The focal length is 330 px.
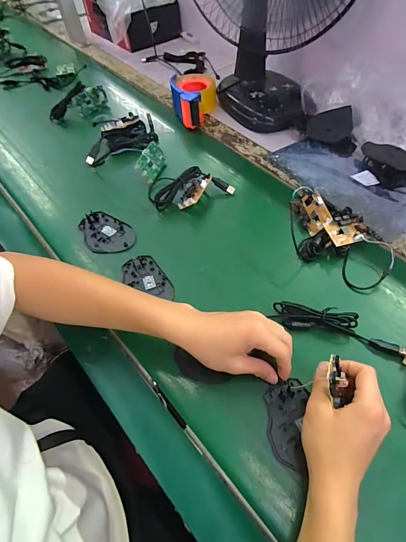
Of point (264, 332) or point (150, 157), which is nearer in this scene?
point (264, 332)

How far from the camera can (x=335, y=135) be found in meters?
0.660

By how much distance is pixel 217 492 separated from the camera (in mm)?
325

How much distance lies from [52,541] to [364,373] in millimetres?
385

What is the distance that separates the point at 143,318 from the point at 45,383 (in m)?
0.347

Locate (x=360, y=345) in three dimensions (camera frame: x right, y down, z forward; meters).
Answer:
(0.209, 0.100, 0.413)

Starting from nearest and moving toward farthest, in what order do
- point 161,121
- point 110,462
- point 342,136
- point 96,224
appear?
1. point 110,462
2. point 96,224
3. point 342,136
4. point 161,121

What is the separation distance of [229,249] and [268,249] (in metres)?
0.063

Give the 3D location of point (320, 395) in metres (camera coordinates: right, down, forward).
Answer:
(0.122, 0.130, 0.322)

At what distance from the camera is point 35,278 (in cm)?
40.1

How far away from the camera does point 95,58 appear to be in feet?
3.492

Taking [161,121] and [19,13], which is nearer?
[161,121]

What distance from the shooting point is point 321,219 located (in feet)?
1.718

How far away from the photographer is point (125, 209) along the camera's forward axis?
620 mm

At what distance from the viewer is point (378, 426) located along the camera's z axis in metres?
0.291

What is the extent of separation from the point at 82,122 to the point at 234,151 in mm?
404

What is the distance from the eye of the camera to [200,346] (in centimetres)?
36.6

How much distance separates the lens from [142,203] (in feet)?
2.053

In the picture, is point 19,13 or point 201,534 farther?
point 19,13

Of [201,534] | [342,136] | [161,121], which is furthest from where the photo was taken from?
[161,121]

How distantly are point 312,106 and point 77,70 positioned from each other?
0.691 meters

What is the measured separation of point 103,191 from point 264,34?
17.27 inches

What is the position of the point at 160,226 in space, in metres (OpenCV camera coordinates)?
(-0.071, -0.074, 0.587)
